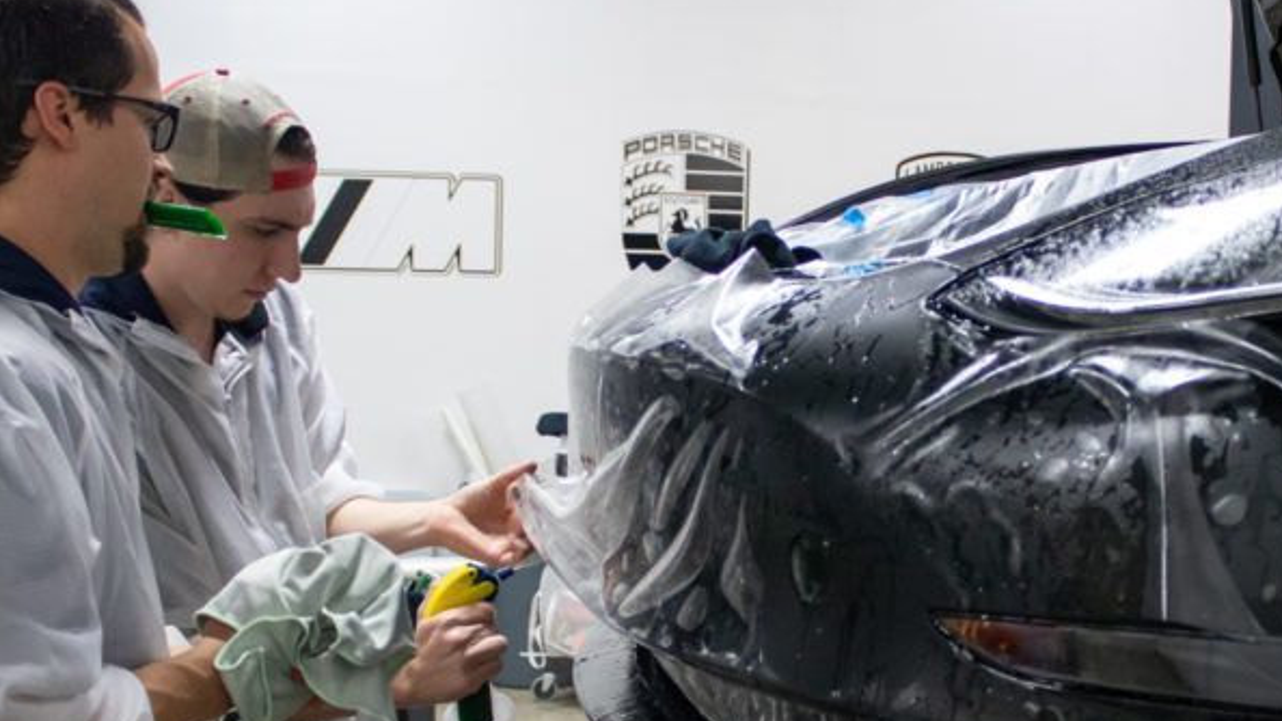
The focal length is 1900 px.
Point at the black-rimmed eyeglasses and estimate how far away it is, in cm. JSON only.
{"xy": [143, 109], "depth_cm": 174.5}
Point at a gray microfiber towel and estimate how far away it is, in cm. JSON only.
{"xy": [314, 633], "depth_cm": 179.2}
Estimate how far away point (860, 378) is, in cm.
125.3
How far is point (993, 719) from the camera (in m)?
1.181
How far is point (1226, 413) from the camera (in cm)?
112.7
